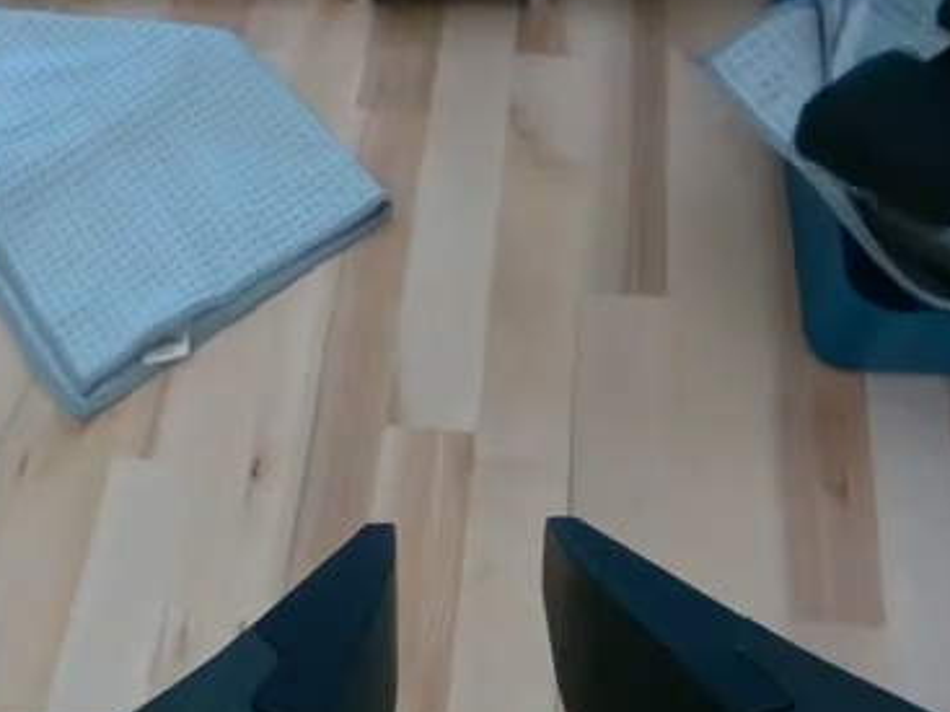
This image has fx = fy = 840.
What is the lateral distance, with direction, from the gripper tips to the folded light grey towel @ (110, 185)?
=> I'd say 0.170 m left.
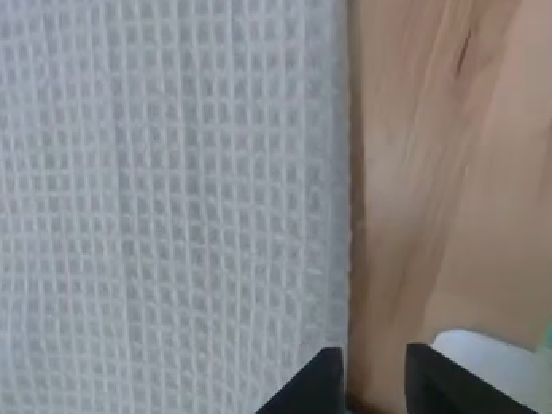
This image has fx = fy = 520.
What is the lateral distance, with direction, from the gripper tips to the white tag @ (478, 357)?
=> I'd say 0.034 m right.
